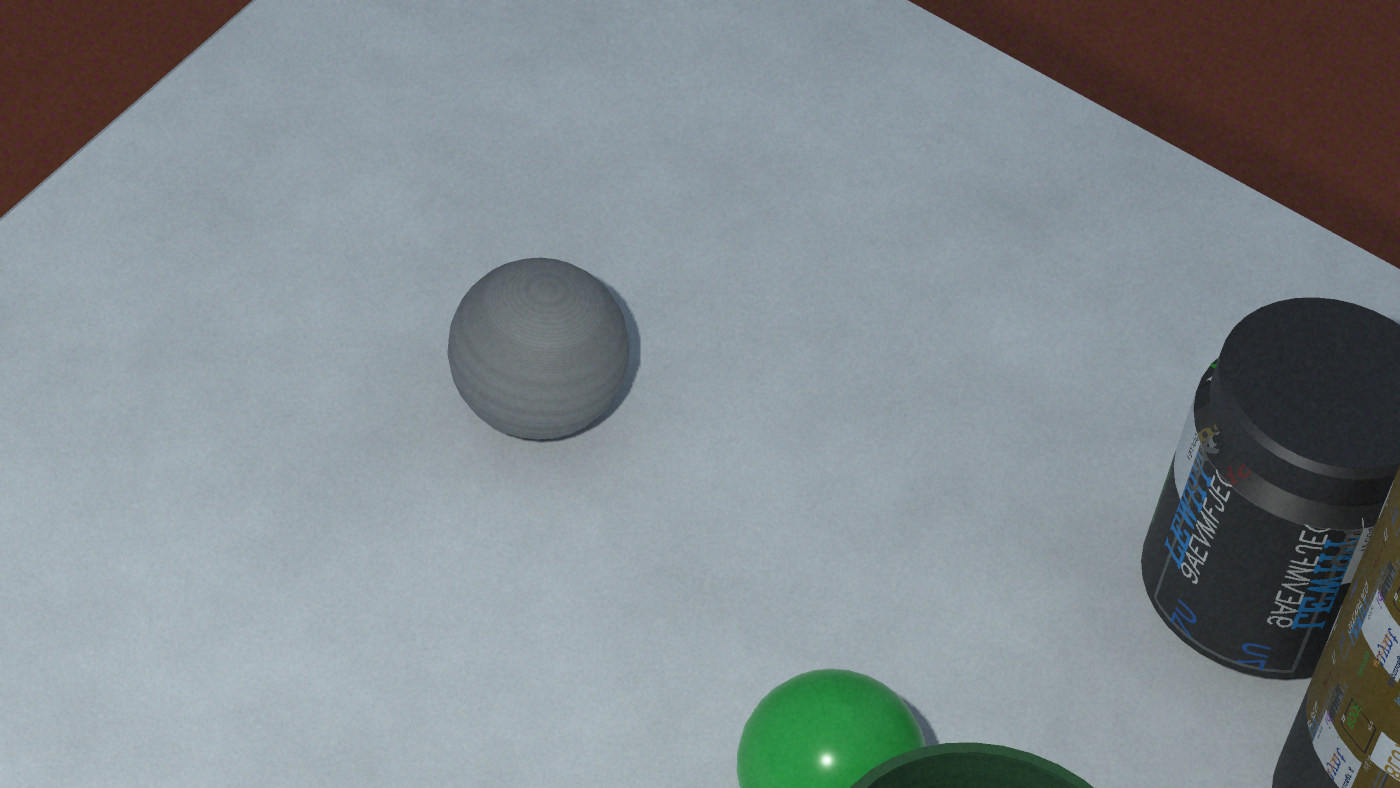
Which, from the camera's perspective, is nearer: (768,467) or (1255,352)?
(1255,352)

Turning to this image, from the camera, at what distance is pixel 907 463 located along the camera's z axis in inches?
45.25

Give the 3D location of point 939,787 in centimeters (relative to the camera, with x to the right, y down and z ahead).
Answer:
(6.1, 10.0, 100.1)

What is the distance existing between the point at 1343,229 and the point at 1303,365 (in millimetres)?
1063

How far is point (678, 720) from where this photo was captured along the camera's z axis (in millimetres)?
1079

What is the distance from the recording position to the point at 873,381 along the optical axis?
1.168 m

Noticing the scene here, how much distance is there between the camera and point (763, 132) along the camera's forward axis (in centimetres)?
123.0

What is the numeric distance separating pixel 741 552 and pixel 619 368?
63mm

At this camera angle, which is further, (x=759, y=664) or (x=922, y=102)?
(x=922, y=102)

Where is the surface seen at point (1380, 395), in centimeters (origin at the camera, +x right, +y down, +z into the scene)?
(18.4, 0.0, 106.2)

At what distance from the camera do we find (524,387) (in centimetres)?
110.2

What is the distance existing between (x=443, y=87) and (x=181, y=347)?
0.136 metres

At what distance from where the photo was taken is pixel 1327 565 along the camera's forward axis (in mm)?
1068

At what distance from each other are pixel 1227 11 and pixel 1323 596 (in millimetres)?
1170

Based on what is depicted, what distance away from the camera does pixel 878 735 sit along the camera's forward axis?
102.4 cm

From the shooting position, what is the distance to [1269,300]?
121.0 centimetres

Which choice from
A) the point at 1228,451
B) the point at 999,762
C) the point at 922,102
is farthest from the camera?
the point at 922,102
